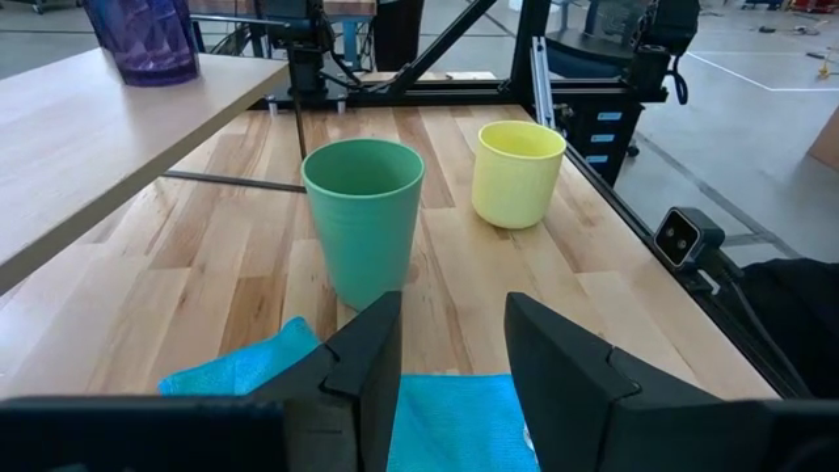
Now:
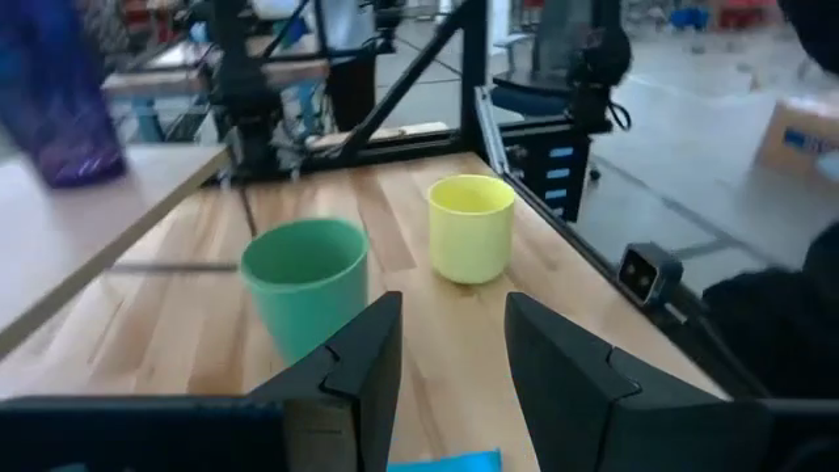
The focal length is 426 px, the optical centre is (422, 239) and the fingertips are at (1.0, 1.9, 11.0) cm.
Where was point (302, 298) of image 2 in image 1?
[360, 206]
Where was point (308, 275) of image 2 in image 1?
[363, 188]
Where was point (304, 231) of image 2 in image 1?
[362, 147]
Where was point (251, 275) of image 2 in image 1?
[308, 182]
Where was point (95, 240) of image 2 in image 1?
[160, 140]
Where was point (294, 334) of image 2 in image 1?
[342, 245]
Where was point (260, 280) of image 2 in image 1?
[316, 186]
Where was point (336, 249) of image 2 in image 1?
[392, 167]
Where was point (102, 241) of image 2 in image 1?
[167, 142]
